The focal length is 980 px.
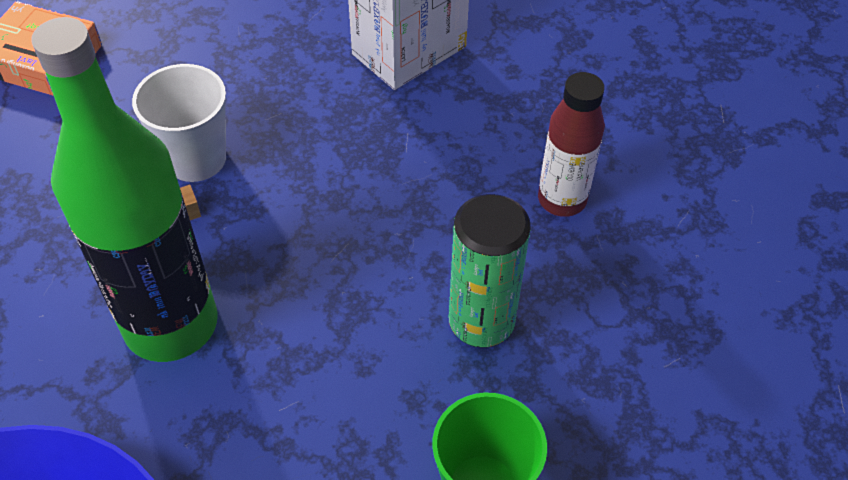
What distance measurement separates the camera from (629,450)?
722mm

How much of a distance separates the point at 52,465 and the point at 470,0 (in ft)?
1.972

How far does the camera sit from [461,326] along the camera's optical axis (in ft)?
2.471

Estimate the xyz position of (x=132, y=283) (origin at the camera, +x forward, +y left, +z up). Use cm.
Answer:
(67.1, 19.9, -3.0)

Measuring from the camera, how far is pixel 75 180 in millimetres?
599

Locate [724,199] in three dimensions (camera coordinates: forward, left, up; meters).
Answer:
(0.860, -0.263, 0.035)

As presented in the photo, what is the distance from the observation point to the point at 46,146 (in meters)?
0.888

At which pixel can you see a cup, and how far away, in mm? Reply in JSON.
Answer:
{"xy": [184, 107], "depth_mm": 868}

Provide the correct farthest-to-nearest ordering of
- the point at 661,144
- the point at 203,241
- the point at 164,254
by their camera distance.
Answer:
1. the point at 661,144
2. the point at 203,241
3. the point at 164,254

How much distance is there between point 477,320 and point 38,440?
0.322 metres

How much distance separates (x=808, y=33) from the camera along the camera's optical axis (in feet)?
3.232

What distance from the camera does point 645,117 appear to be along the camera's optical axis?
91.6 centimetres

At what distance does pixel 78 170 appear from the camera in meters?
0.595

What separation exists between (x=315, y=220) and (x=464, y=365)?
0.187 metres

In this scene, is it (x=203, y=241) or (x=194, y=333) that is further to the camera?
(x=203, y=241)

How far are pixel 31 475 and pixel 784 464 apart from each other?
0.541 m

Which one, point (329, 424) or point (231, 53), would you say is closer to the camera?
point (329, 424)

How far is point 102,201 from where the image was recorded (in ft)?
1.982
